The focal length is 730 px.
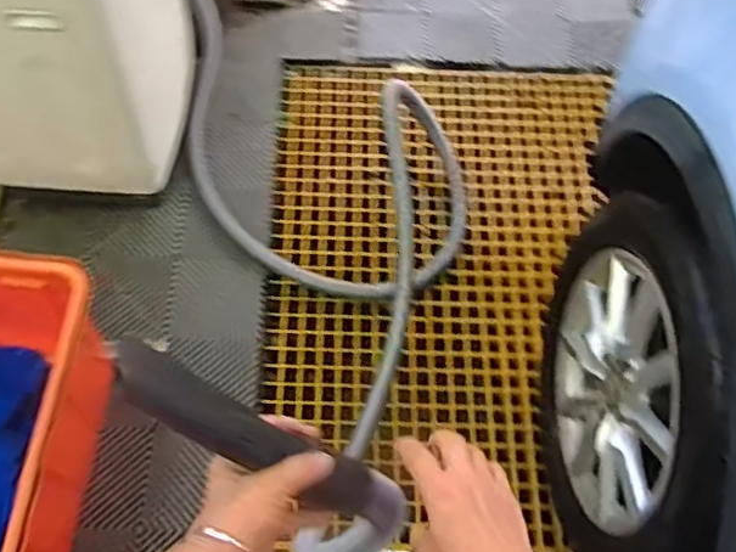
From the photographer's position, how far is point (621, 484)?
119.3 centimetres

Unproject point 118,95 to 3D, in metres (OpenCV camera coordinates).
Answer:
(-0.548, -0.394, 1.584)

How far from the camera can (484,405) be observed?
1597 mm

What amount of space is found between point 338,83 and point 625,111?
93.6cm

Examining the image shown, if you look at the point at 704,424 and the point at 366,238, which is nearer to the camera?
the point at 704,424

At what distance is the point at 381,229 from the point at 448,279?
0.197 metres

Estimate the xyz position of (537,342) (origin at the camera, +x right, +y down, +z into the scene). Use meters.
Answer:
(0.384, 0.154, 1.674)

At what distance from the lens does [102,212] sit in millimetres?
1717

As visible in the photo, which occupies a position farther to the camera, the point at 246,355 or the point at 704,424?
the point at 246,355

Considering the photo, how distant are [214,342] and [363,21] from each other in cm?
106.6

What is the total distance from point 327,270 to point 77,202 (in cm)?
61.7

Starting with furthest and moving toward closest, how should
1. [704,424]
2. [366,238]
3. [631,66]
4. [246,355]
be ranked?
1. [366,238]
2. [246,355]
3. [631,66]
4. [704,424]

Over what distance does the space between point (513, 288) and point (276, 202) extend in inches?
23.98

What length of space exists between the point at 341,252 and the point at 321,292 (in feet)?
0.400

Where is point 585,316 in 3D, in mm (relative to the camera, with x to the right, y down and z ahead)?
(404, 78, 1368)

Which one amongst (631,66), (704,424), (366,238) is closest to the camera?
(704,424)

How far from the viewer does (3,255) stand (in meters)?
1.246

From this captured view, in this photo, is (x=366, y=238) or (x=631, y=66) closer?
(x=631, y=66)

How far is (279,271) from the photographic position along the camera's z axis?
168.1 cm

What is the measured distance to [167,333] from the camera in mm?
1571

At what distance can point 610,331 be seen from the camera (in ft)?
4.113

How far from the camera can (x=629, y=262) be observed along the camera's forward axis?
1.216m

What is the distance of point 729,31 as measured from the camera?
3.477ft
